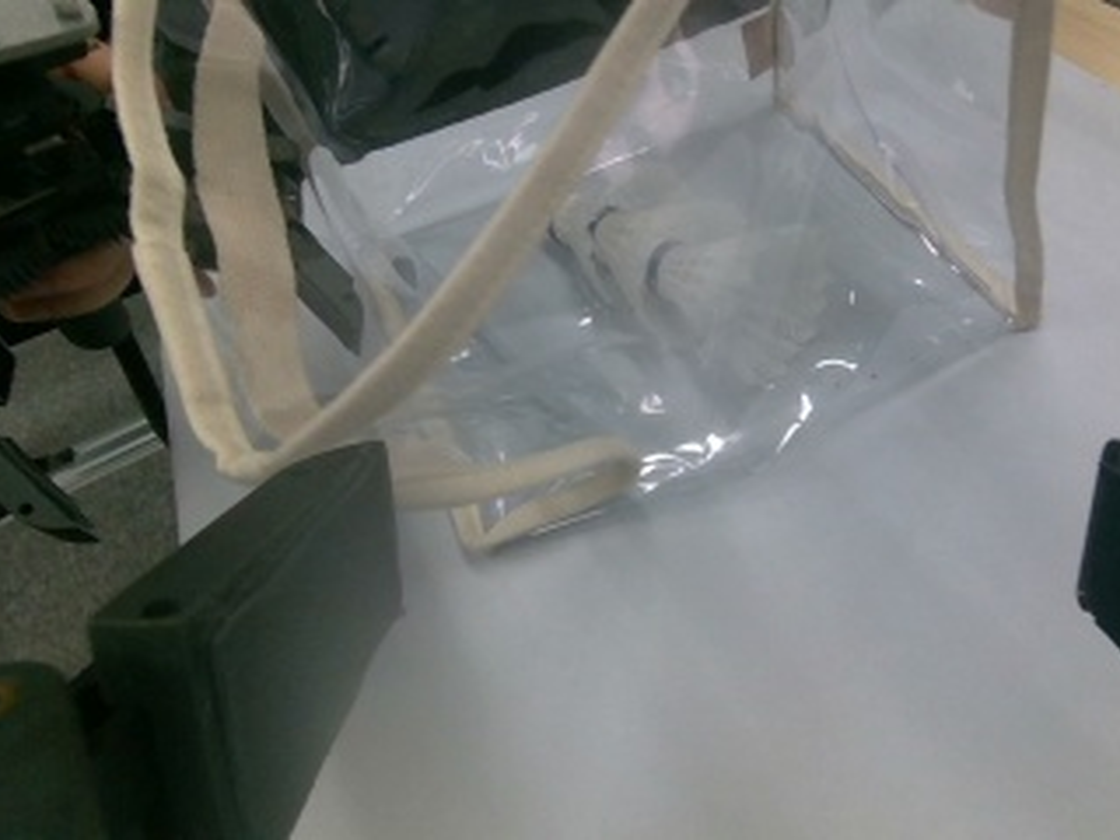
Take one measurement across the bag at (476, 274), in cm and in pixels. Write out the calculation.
Real size ≈ 28.3 cm
Edges: (141, 274), (1041, 274)
Size in pixels = 1041 − 141 = 900 px
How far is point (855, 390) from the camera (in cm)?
30.4
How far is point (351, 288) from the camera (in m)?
0.247
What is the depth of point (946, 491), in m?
0.273
